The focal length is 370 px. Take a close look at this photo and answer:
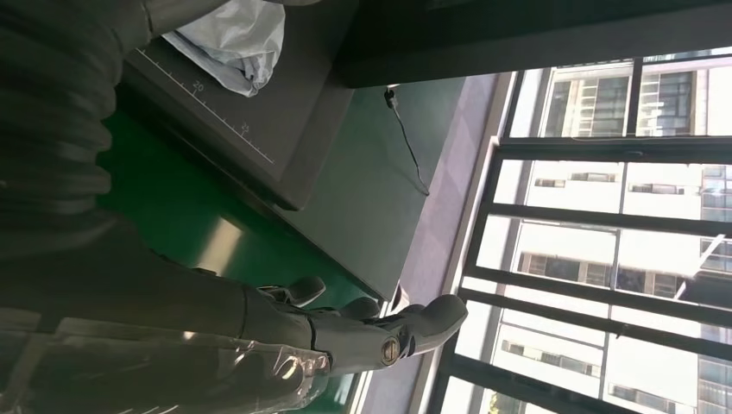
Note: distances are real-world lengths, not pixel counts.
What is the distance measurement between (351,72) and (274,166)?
13.6 centimetres

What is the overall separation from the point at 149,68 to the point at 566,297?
11.039 feet

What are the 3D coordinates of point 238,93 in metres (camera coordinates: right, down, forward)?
(-0.104, -0.098, 0.308)

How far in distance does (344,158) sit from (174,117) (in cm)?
24.7

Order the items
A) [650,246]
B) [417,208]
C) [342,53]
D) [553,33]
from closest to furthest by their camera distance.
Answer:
[553,33], [342,53], [417,208], [650,246]

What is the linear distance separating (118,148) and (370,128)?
31.7cm

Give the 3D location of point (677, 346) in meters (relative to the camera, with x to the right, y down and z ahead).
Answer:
(2.148, 0.925, 2.528)

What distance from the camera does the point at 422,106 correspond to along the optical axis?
655mm

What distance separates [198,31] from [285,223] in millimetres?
225

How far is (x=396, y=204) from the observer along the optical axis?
2.056ft

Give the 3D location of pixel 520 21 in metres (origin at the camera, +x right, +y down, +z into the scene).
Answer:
(0.124, -0.152, 0.294)

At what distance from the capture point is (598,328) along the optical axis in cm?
280.2

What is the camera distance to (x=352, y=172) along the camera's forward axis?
513mm

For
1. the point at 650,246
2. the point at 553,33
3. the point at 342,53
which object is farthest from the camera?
the point at 650,246

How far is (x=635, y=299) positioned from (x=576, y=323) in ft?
1.488

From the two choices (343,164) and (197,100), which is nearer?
(197,100)

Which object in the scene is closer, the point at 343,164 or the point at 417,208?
the point at 343,164

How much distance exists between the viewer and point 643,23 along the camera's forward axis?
0.809 ft

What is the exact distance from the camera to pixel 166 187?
13.68 inches

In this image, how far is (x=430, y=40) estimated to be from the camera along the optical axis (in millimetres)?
337

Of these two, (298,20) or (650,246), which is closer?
(298,20)

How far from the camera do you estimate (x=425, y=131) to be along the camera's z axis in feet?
2.234

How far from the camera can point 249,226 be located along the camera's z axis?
430 mm
